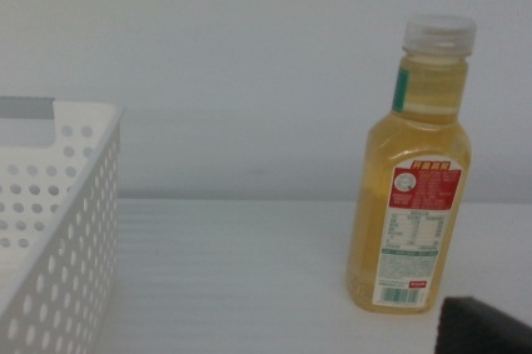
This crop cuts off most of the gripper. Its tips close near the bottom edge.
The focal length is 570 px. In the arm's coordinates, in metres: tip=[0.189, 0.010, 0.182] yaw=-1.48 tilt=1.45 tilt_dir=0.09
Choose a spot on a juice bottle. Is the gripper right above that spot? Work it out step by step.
Juice bottle: at (411, 175)
Going straight down, the gripper lands: below the image
Offset right in the image: about 0.138 m
Offset up in the image: about 0.231 m
Image right, in the arm's axes = (cos(yaw), sin(yaw)) = (cos(-1.48), sin(-1.48)) = (0.091, -0.996)
Image up, in the arm's axes = (-sin(yaw), cos(yaw)) = (0.996, 0.091)
Move = offset right * image right + offset up * image up = 0.138 * (0.091, -0.996) + 0.231 * (0.996, 0.091) = (0.243, -0.116) m
Target = tip + move = (0.189, 0.010) + (0.243, -0.116) = (0.432, -0.106) m
Length of the move = sqrt(0.243^2 + (-0.116)^2) = 0.269 m
Lined up (within 0.02 m)? 0.269 >= 0.02, so no
